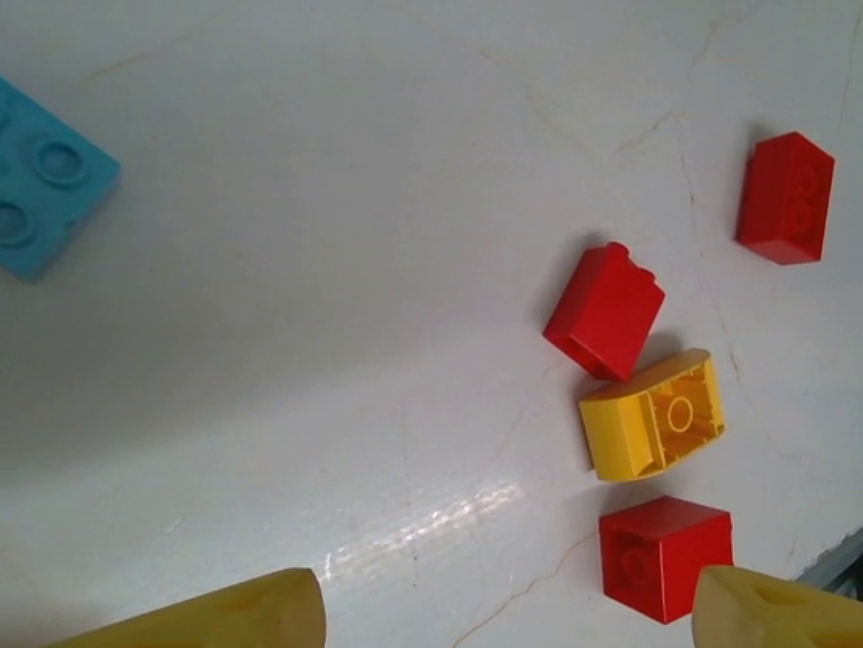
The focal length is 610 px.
Someone meant to say 'the left one' of the large blue brick @ (56, 177) and the hollow yellow brick @ (657, 418), as the camera sees them, but said 'the right one' by mistake. Which did they intend, the large blue brick @ (56, 177) or the hollow yellow brick @ (657, 418)? the large blue brick
Should I advise someone starting from the large blue brick @ (56, 177) to search to the left in the image for the red plastic brick @ (787, 174)? no
Which side of the hollow yellow brick @ (657, 418) would I tap, right or left as seen in the image, to move it farther from the red plastic brick @ (787, 174)? right
If the arm drove the camera straight at either of the red plastic brick @ (787, 174) or the large blue brick @ (56, 177) at the same speed, which would leave less time to stop before impact? the large blue brick
